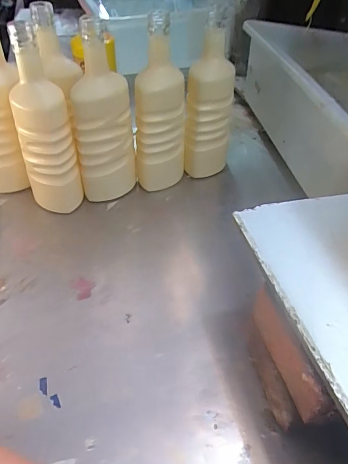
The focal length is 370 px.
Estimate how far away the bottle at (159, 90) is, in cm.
56.9
